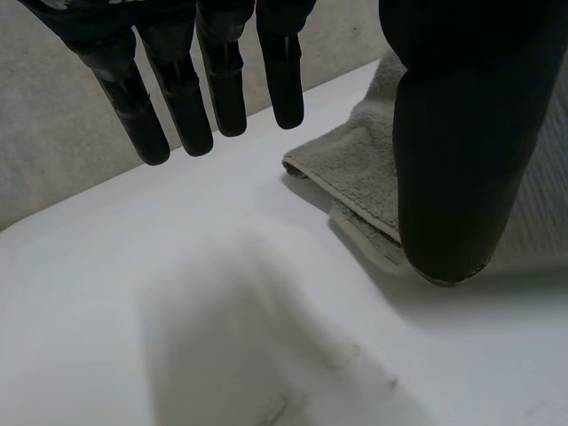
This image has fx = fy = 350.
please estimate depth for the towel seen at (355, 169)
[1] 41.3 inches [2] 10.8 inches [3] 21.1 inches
[2]
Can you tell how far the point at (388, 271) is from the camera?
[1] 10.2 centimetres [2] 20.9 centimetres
[2]
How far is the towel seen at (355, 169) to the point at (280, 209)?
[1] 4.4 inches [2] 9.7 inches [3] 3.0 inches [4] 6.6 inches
[3]
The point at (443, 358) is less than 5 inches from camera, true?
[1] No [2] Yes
[1]
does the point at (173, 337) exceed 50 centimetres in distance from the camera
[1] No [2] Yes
[1]
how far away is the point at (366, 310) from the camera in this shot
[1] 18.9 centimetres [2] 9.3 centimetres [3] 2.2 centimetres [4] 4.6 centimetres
[1]
